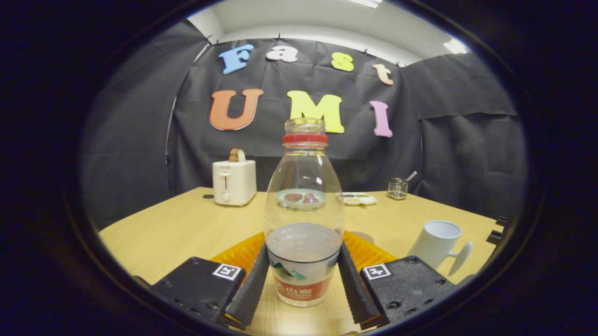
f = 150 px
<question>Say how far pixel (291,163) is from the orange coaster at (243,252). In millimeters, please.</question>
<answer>Roughly 89 mm.</answer>
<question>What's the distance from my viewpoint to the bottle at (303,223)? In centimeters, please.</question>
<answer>Roughly 9 cm.</answer>
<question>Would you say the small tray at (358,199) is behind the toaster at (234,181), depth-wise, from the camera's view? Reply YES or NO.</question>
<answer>YES.</answer>
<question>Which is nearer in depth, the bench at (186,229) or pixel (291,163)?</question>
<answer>Pixel (291,163).</answer>
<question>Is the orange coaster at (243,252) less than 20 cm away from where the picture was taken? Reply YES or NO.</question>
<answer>YES.</answer>
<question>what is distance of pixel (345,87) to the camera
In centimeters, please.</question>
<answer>Roughly 87 cm.</answer>
